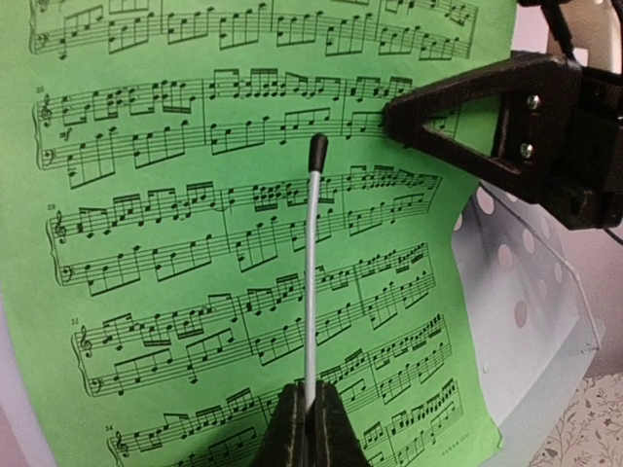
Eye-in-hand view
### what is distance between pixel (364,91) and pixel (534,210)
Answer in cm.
20.1 cm.

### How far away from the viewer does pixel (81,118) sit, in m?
0.084 m.

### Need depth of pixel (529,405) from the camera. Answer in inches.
6.8 in.

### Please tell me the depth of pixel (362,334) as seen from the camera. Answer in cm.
13.8 cm.

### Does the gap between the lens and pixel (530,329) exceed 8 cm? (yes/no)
Yes.

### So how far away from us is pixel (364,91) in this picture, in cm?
11.8 cm.

